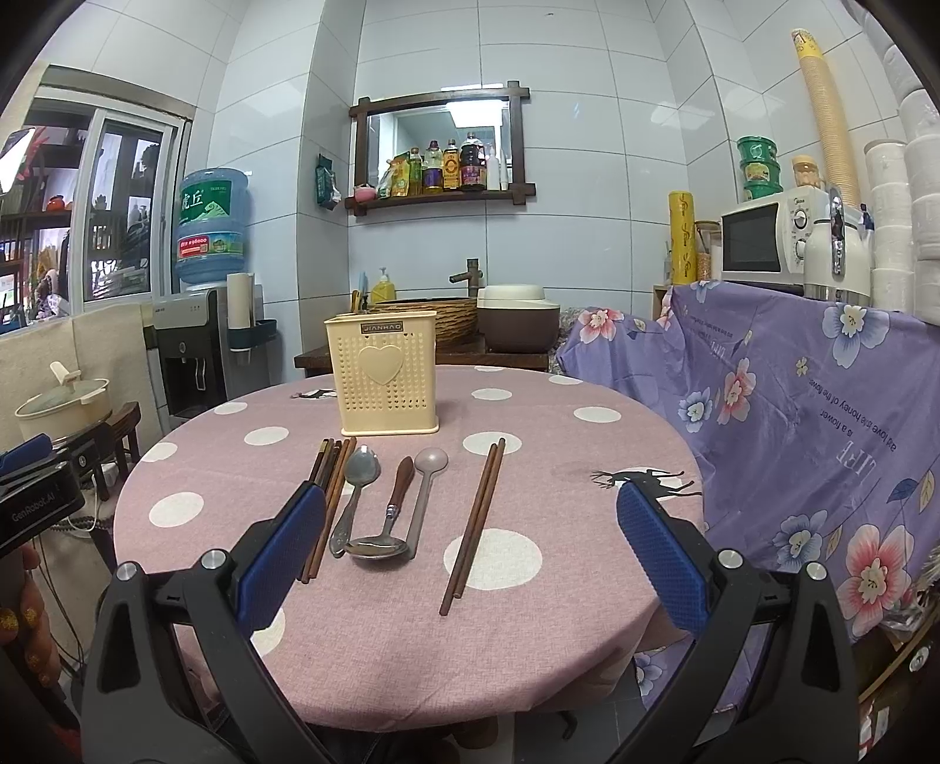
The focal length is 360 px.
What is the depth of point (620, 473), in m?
0.34
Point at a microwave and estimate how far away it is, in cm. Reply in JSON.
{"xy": [765, 234], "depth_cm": 66.3}
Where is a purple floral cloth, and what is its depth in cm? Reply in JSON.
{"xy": [735, 367], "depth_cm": 70.5}
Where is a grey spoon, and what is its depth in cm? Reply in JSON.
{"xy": [363, 468], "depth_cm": 35.1}
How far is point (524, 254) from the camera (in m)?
1.36
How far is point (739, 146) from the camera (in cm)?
72.0
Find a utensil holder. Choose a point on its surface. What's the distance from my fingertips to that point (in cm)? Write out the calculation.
Where the fingertips would meet: pixel (473, 479), depth: about 12.9 cm
Utensil holder: pixel (383, 357), depth: about 43.8 cm
Ahead = object depth - fingertip depth = 43.8 - 12.9 = 30.9 cm
Right of the fingertips: about -10.9 cm
Down from the fingertips: about -6.5 cm
Straight-line distance = sqrt(ahead^2 + right^2 + down^2) = sqrt(30.9^2 + (-10.9)^2 + (-6.5)^2) = 33.4 cm
